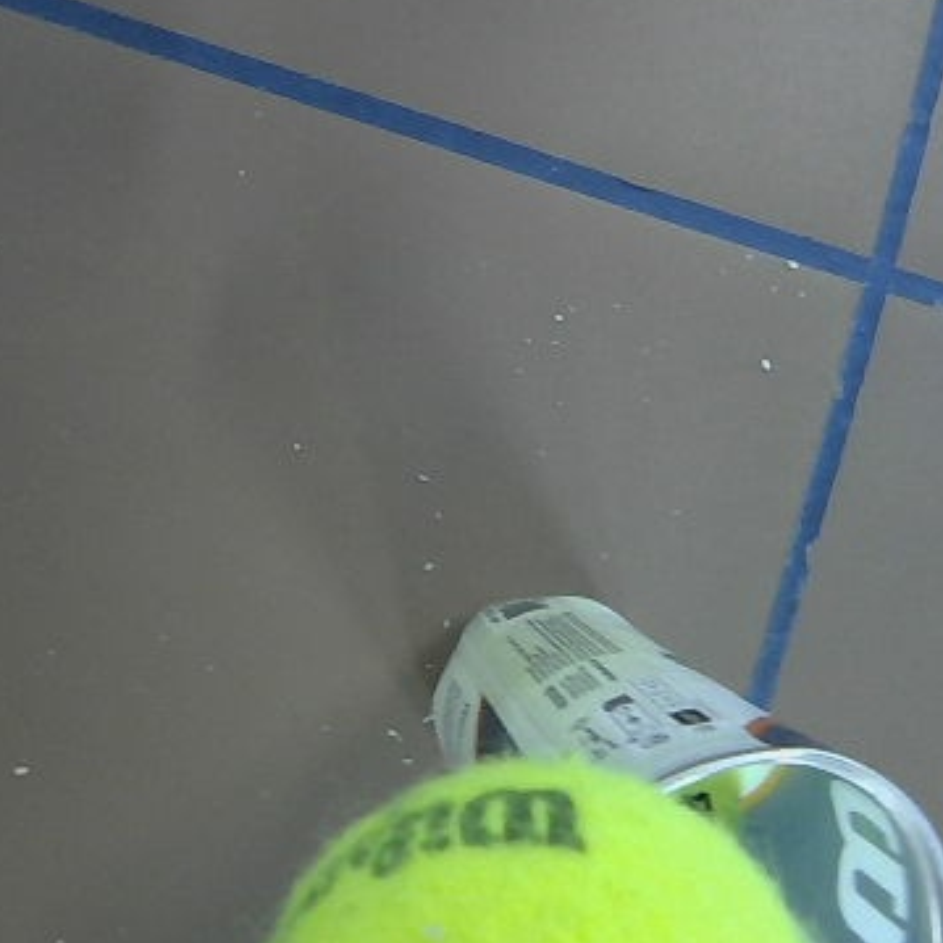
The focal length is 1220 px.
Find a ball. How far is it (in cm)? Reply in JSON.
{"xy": [516, 881], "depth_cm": 13.7}
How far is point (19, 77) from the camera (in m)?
0.41
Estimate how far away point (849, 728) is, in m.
0.45
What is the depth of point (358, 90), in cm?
42.6
